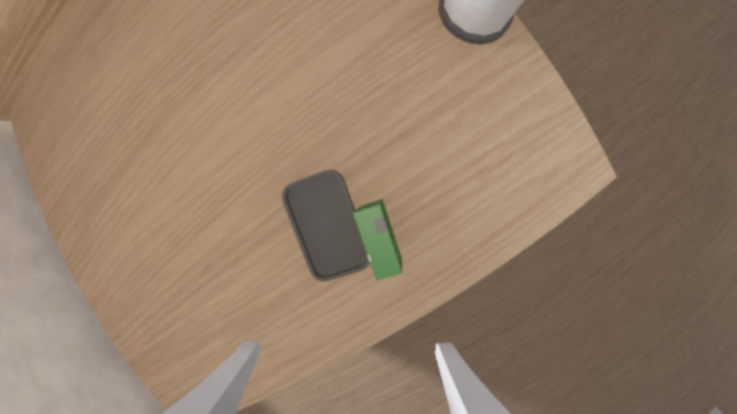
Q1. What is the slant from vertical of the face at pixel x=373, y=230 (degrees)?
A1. 90°

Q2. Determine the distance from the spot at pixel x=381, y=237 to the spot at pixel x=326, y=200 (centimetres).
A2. 9.0 cm

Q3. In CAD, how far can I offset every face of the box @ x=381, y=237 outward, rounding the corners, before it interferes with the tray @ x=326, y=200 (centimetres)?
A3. 0.4 cm

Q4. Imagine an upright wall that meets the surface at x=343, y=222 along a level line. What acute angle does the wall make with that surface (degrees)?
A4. 90°

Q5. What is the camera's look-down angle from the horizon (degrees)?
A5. 80°

